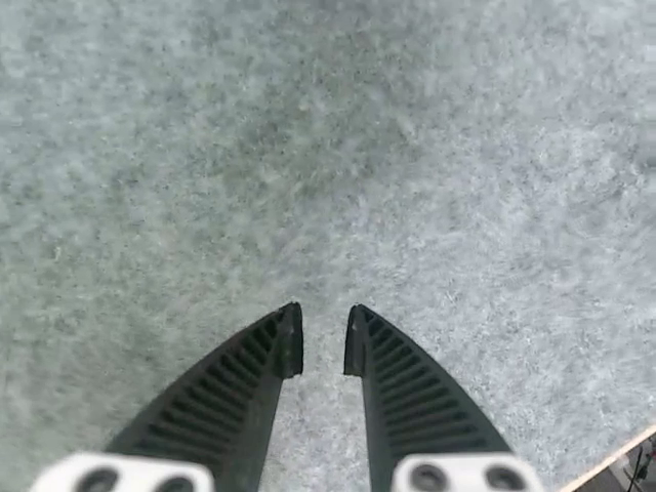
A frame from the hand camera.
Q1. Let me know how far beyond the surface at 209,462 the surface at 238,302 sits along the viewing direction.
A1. 9.7 centimeters

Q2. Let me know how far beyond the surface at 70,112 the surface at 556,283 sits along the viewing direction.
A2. 2.8 centimeters

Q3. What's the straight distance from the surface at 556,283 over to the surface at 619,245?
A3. 2.9 centimeters

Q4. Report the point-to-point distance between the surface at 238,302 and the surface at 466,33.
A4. 13.0 centimeters

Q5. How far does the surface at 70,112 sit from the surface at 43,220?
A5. 3.9 centimeters

